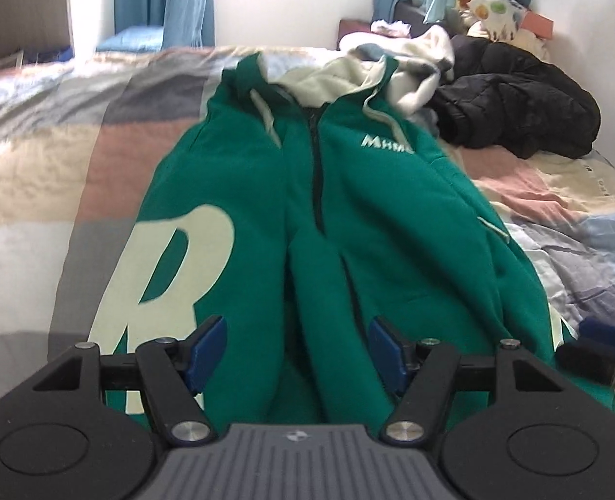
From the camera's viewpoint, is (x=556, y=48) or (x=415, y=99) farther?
(x=556, y=48)

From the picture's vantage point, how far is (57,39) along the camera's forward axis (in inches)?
40.18

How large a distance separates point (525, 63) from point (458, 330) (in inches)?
33.51

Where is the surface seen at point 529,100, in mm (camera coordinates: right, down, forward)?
(477, -315, 621)

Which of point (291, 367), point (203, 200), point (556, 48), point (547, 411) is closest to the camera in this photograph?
point (547, 411)

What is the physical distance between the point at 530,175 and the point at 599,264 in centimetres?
21.5

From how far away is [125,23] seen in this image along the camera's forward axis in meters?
1.63

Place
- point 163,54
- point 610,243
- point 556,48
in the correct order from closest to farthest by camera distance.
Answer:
point 610,243 < point 163,54 < point 556,48

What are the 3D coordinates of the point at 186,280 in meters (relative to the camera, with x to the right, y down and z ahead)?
(-0.093, 0.023, 0.268)

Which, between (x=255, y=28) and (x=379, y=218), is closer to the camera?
(x=379, y=218)

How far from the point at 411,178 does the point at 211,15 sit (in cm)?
207.6

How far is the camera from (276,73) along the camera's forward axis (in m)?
0.73

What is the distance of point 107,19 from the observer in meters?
1.46

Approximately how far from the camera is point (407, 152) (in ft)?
1.51

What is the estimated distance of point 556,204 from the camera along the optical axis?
0.51 metres

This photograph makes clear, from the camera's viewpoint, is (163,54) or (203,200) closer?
(203,200)

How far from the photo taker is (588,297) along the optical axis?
15.23 inches

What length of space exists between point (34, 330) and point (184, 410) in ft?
1.09

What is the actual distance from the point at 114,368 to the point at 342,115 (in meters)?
0.52

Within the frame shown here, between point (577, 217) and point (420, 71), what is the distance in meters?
0.38

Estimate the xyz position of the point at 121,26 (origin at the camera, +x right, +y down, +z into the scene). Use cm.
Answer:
(-108.5, -129.7, 161.5)

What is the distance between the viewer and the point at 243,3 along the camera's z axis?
187.7 centimetres

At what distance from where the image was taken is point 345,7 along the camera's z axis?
2.08 meters
